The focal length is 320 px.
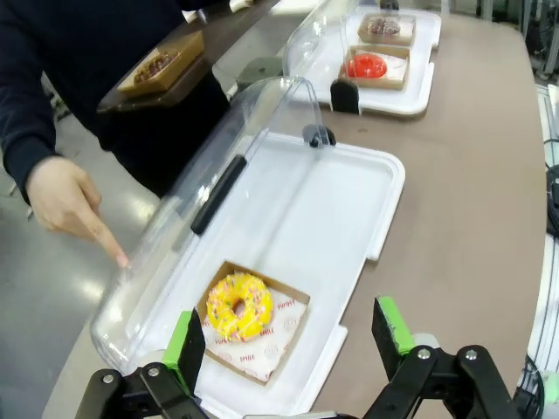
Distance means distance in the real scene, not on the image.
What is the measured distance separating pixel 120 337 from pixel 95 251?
6.383 ft

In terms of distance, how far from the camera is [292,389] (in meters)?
0.355

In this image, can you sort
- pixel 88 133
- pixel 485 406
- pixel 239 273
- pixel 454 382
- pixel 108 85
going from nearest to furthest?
pixel 485 406, pixel 454 382, pixel 239 273, pixel 108 85, pixel 88 133

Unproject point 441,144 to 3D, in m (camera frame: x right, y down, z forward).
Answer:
(0.285, -0.121, 0.494)

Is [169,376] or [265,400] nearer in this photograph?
[169,376]

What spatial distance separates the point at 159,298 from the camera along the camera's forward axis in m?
0.289

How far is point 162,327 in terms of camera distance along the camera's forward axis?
451mm

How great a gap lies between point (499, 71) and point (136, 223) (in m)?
2.014

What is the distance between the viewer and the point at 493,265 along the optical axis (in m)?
0.371

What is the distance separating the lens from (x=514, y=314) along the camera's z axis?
328 mm

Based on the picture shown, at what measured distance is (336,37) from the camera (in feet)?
1.669

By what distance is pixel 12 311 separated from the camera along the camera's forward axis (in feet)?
6.033

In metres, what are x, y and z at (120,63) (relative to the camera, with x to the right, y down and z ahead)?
(-0.307, -0.291, 0.510)

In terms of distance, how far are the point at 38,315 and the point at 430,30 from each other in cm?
269.3

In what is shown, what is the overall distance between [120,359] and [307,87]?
39.8 cm

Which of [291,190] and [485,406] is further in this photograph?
[291,190]

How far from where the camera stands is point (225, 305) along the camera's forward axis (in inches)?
16.24

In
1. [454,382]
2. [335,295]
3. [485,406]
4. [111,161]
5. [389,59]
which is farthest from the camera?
[111,161]

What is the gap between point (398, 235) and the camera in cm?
43.6

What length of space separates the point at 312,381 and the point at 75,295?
79.02 inches

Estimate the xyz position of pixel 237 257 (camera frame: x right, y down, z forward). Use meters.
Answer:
(-0.064, 0.067, 0.483)

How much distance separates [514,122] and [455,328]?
16.47 inches

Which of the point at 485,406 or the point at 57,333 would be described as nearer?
the point at 485,406
